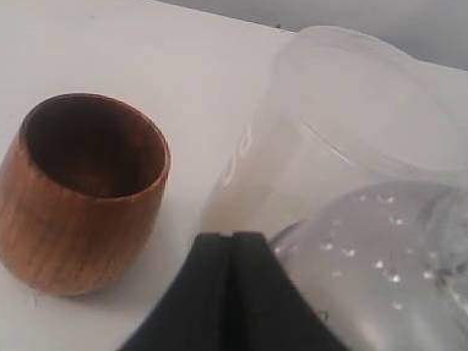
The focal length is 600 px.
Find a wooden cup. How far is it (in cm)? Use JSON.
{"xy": [92, 209], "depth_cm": 24.1}
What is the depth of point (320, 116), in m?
0.244
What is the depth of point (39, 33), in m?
0.435
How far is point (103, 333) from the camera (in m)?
0.282
